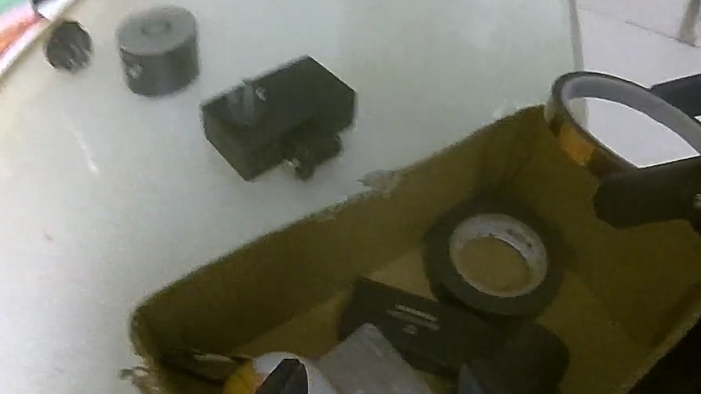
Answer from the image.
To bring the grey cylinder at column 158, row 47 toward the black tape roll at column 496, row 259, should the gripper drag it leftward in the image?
No
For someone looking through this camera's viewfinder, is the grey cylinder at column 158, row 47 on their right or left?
Left
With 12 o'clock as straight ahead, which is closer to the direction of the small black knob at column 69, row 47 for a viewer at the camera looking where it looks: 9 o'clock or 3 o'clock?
9 o'clock
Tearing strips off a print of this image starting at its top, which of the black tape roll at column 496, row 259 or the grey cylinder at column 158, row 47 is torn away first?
The grey cylinder
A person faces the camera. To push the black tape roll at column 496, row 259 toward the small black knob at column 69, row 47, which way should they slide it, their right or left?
Right
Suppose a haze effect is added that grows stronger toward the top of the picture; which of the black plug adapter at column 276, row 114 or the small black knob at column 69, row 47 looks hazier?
The small black knob
